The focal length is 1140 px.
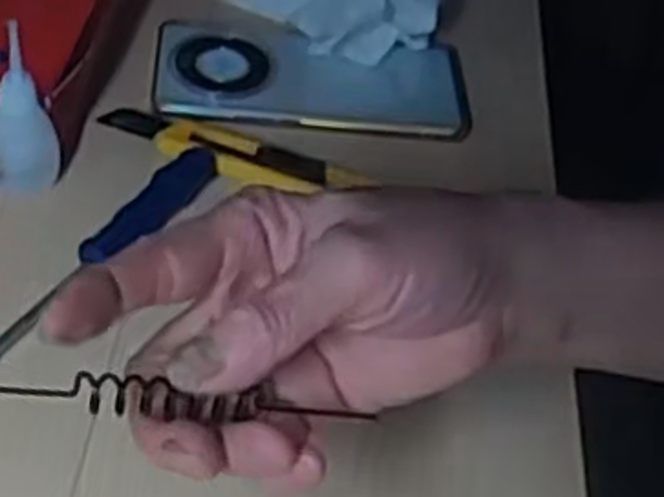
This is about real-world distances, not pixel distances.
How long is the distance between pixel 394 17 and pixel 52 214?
0.222 meters

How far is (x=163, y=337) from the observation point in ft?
1.191

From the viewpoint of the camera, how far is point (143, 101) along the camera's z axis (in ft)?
1.932

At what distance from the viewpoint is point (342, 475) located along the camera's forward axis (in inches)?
17.78

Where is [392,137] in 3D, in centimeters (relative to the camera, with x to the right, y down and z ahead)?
(3.0, -5.9, 60.2)

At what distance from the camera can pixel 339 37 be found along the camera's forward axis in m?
0.596

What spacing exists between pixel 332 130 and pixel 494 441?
200 millimetres

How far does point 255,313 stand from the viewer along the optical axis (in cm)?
33.7

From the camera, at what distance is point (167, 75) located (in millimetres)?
588

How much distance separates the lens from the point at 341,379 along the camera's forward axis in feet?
1.234

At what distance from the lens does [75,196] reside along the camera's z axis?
530 mm

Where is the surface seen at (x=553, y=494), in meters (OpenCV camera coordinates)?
(0.083, 0.093, 0.459)

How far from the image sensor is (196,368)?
33.0 cm

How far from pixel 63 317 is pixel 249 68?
1.042 ft

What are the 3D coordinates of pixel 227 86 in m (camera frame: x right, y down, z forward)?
(-0.056, -0.086, 0.595)
